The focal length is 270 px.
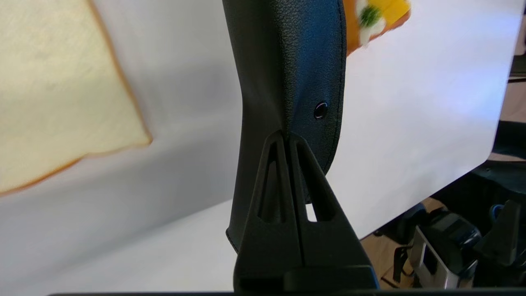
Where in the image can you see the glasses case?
(288,69)

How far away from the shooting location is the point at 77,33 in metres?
0.14

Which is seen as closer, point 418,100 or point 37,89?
point 37,89

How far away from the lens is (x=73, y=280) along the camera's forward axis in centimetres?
19.1

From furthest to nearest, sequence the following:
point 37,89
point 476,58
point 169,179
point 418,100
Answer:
point 476,58 > point 418,100 > point 169,179 > point 37,89

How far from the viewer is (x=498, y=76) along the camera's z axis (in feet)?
1.53

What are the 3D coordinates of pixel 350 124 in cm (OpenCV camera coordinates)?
(9.4, -3.0, 30.1)

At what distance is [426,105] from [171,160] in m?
0.35

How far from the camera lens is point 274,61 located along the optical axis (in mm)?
106

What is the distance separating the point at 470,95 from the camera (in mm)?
432

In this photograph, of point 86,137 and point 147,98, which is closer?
point 86,137

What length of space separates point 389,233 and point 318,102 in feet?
1.41

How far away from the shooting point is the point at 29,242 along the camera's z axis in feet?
0.56

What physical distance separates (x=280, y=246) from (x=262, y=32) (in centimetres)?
8.1

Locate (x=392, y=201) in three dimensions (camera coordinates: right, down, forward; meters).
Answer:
(0.186, 0.074, 0.392)

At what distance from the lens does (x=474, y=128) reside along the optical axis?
47.3 cm

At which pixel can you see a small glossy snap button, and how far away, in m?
(320, 110), 0.126 m

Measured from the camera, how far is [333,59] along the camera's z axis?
119 millimetres

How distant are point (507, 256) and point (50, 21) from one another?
0.45 metres
